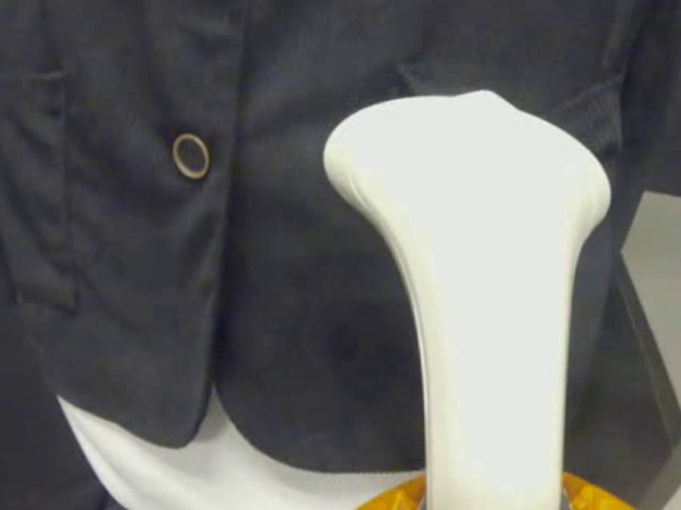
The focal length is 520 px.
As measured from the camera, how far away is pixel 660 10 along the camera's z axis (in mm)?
197

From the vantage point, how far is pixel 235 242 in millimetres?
247

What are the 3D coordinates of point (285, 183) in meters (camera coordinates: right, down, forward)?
(-0.026, -0.036, 0.231)

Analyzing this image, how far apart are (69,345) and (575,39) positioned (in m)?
0.345

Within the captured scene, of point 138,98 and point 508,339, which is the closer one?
point 508,339

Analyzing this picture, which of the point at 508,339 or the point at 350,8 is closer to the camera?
the point at 508,339

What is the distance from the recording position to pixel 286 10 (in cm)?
20.2

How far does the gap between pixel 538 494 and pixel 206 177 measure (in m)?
0.198

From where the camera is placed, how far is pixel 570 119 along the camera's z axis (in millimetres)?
205

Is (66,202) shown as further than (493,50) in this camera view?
Yes

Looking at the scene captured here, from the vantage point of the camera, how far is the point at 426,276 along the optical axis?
0.129 meters

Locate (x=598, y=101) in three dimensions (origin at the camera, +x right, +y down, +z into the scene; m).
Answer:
(0.112, -0.082, 0.204)

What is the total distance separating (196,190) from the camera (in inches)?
9.24

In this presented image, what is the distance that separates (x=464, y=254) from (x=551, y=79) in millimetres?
127

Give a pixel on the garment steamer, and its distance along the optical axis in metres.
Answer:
(473,332), 0.118 metres

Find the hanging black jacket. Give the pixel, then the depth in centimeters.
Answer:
(358, 12), 19.6 centimeters

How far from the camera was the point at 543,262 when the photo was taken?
0.123m

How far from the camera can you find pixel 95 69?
22.7 cm

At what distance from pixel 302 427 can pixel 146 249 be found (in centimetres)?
13.7
